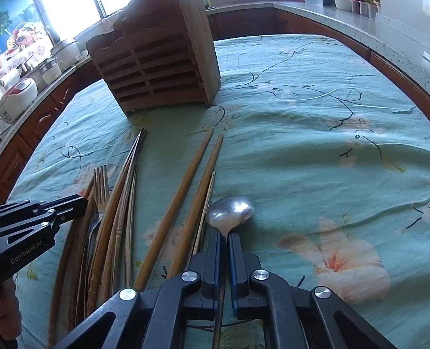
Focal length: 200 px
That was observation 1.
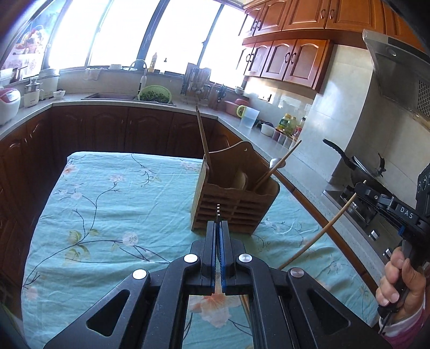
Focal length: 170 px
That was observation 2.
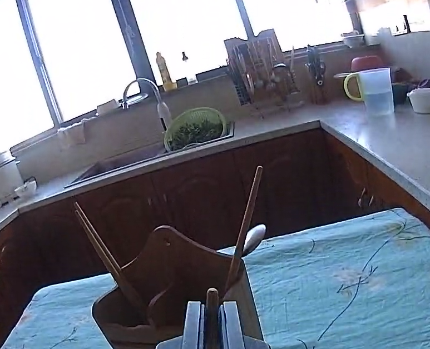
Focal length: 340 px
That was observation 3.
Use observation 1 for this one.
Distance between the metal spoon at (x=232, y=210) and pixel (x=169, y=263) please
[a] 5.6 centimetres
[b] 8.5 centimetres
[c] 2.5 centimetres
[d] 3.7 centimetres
[a]
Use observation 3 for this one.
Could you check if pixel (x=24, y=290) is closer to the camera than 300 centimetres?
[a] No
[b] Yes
[b]
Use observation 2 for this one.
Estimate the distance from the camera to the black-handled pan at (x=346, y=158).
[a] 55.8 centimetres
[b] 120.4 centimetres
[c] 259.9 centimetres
[a]
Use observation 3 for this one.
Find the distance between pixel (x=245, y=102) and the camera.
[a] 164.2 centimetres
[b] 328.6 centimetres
[a]
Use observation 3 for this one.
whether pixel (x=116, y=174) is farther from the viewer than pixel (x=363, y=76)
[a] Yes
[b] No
[a]
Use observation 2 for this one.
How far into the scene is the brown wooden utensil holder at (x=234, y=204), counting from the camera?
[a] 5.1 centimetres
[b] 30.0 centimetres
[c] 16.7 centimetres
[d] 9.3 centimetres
[b]
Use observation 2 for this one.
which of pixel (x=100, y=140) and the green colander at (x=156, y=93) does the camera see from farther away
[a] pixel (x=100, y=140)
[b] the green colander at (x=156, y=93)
[b]
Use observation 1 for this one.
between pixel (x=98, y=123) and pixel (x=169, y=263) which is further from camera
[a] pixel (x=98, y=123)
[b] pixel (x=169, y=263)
[a]
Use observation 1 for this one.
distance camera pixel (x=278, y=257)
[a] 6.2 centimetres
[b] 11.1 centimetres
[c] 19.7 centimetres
[b]
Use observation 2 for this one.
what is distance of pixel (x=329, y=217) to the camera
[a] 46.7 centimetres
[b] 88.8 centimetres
[a]
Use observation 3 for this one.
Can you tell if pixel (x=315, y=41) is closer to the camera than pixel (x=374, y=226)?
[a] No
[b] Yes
[a]
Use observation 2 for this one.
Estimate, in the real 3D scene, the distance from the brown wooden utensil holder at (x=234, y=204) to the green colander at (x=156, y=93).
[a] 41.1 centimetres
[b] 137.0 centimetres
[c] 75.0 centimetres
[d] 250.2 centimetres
[b]
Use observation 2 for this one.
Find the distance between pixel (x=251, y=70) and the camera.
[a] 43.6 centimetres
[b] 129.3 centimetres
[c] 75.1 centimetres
[b]
